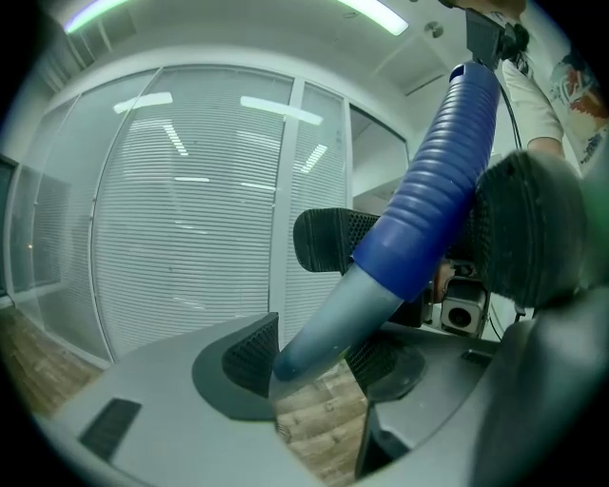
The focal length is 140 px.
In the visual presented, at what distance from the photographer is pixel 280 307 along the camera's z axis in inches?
32.61

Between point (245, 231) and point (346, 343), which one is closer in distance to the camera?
point (346, 343)

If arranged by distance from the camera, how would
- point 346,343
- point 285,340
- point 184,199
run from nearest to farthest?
point 346,343, point 184,199, point 285,340

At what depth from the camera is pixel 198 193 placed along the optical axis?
0.65 meters

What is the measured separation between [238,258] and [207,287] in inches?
9.44

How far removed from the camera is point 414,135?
127.0cm

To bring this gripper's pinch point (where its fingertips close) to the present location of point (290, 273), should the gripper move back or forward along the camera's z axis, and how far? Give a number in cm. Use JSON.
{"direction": "forward", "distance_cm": 74.5}

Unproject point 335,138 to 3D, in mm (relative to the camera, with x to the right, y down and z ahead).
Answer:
(207, -827, 970)

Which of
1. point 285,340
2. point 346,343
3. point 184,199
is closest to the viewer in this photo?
point 346,343

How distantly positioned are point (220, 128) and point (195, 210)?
21.25 inches

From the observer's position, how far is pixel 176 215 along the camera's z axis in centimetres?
60.4

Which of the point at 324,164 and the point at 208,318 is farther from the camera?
the point at 324,164

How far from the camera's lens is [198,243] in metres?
0.66

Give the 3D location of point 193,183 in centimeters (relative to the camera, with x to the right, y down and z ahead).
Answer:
(-63.8, -33.5, 63.4)

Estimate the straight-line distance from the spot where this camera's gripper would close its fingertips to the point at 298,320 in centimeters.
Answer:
89.3

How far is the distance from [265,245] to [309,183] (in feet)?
1.62

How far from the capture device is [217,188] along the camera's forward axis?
0.69 meters

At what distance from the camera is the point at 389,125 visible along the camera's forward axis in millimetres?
1223

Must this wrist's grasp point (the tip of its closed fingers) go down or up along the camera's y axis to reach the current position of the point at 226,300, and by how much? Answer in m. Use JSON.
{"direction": "down", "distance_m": 0.266}

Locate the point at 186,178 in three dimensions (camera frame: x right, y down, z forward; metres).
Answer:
(-0.685, -0.364, 0.615)

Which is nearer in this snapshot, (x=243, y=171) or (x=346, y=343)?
(x=346, y=343)

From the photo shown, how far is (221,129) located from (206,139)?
10.8cm

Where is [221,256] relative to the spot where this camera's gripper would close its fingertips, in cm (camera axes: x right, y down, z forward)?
(-48.3, 1.7, 59.5)

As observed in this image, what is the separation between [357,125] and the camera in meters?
1.23

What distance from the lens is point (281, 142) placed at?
0.82m

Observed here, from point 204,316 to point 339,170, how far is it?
129.8 cm

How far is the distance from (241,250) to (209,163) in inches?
21.40
